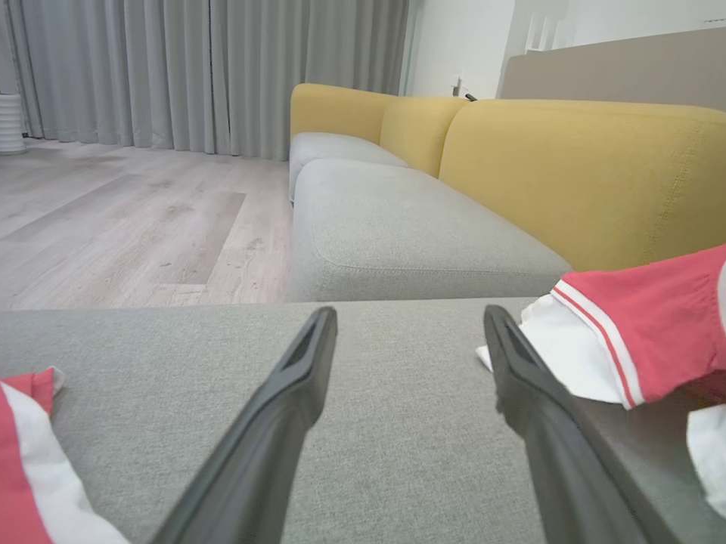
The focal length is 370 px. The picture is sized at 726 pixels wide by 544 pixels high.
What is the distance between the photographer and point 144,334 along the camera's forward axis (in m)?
0.325

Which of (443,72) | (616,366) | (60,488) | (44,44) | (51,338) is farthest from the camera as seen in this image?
(44,44)

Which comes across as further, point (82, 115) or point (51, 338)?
point (82, 115)

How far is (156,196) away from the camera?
1991 millimetres

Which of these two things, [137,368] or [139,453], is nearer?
[139,453]

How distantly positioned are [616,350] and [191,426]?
0.304 m

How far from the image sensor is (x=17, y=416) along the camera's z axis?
198 millimetres

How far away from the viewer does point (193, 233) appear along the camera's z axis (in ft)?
5.117

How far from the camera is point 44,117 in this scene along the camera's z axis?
299.5 centimetres

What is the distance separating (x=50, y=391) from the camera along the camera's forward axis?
23.9 centimetres

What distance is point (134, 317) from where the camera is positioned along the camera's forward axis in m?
0.354

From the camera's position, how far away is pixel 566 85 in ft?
4.157

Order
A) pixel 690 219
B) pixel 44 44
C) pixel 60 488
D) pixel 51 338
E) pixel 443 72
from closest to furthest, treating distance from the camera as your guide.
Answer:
pixel 60 488 → pixel 51 338 → pixel 690 219 → pixel 443 72 → pixel 44 44

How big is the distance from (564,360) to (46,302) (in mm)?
1220

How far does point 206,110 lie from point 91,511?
351.4 centimetres

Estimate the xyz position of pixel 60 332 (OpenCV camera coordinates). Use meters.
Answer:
(-0.245, 0.049, 0.320)

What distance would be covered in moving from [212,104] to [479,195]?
2.757 meters

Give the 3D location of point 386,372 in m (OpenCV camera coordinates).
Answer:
(0.019, 0.081, 0.292)

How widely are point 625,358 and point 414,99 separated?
205.2 cm

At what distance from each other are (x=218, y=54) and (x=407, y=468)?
3.555m

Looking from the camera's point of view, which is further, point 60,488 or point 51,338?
point 51,338

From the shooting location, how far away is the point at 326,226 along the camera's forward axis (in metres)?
0.744

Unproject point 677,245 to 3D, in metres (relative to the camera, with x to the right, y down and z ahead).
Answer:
(0.580, -0.050, 0.613)
